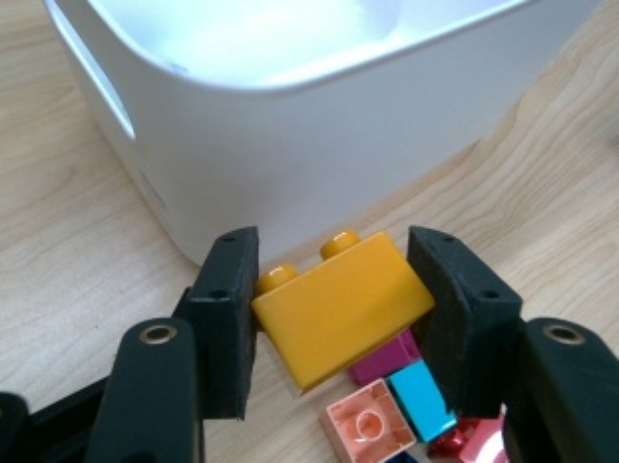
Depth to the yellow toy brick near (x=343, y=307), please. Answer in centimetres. Around 8.9 cm.
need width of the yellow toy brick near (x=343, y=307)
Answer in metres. Around 0.020 m.
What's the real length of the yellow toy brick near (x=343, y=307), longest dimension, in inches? Around 1.3 in.
